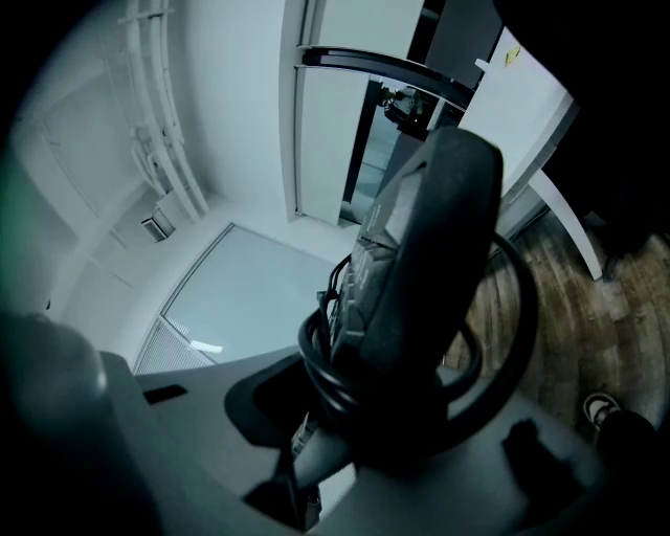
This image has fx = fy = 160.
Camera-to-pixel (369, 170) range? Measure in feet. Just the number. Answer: 8.4
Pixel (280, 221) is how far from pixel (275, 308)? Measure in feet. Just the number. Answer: 3.0
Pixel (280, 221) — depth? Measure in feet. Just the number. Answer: 5.2
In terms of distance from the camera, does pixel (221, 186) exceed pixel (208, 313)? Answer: yes
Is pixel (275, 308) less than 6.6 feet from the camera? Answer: yes
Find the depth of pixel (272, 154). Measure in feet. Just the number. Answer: 3.3
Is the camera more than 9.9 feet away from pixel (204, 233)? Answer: no
